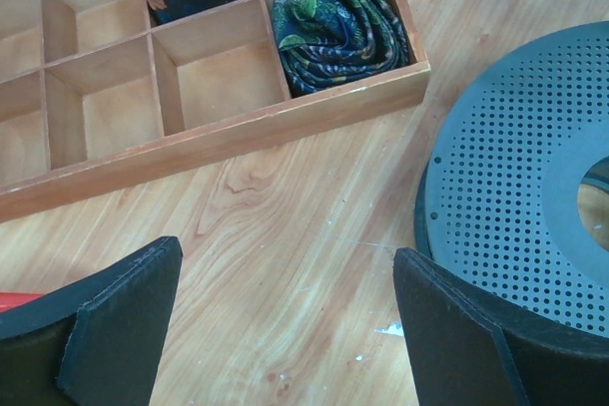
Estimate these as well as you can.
Would a rightward sideways sweep of the gripper, in the camera's view, be the direction that could clip the perforated dark grey spool?
a) yes
b) no
Answer:
a) yes
If you were moving the perforated dark grey spool instead, would you move it left or right, as the camera sees it, to put it dead centre?
a) left
b) right
Answer:
a) left
